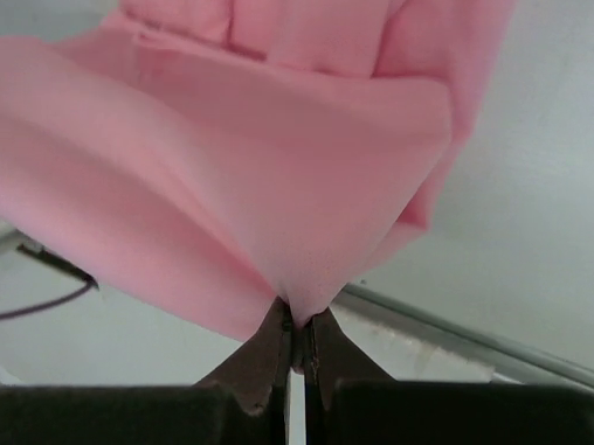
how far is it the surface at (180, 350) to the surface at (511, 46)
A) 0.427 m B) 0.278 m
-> A) 0.427 m
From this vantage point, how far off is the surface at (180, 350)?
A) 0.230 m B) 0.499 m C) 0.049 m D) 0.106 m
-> B) 0.499 m
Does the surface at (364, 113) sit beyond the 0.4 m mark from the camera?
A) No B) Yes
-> A) No
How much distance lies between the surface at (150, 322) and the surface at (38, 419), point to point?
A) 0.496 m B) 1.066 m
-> A) 0.496 m
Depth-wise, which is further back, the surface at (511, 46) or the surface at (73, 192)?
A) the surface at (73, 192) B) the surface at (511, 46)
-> B) the surface at (511, 46)
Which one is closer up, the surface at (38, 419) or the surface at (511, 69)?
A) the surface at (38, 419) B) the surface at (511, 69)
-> A) the surface at (38, 419)
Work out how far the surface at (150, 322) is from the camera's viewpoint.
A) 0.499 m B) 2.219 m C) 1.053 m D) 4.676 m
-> A) 0.499 m
